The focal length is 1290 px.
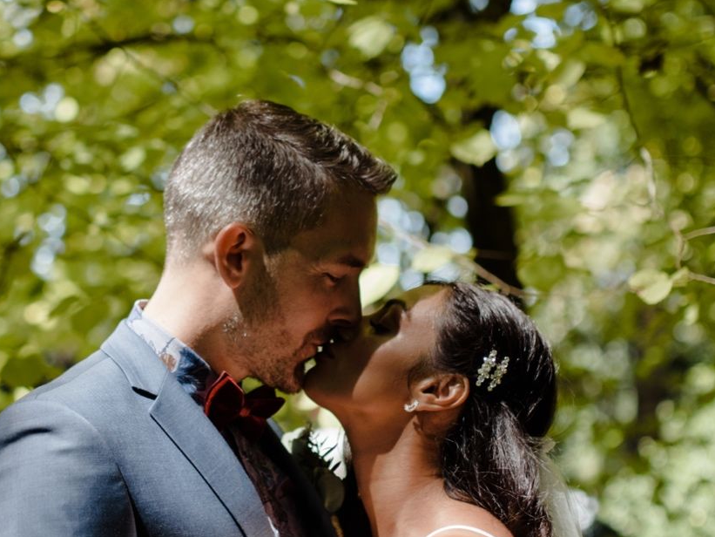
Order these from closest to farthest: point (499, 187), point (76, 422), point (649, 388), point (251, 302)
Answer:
point (76, 422)
point (251, 302)
point (499, 187)
point (649, 388)

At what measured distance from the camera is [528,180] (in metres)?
6.57

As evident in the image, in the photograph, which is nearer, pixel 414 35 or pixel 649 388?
pixel 414 35

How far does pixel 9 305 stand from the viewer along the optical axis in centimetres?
541

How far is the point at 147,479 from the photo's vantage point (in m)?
1.96

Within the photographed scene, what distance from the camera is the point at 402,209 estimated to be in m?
5.82

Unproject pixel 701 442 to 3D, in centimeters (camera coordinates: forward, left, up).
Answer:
(1296, -338, -172)

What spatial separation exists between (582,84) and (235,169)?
12.6 ft

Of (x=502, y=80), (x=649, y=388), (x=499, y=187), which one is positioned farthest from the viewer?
(x=649, y=388)

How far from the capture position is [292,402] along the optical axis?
408 cm

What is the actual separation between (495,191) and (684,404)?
267 inches

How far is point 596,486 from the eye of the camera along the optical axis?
7234mm

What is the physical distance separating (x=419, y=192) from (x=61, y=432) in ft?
12.1

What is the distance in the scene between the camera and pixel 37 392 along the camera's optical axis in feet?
6.67

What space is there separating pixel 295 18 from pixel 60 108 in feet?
4.08

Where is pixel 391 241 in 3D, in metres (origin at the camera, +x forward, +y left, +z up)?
(4.38, -0.11, 0.09)

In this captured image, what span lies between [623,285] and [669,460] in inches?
371

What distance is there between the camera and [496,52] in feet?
13.5

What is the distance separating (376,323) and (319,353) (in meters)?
0.13

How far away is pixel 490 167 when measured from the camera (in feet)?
17.1

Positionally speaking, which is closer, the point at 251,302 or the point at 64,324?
the point at 251,302

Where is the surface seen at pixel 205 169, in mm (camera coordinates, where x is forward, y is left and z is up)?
(2305, 274, 176)

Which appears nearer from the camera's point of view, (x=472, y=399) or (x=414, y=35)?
(x=472, y=399)
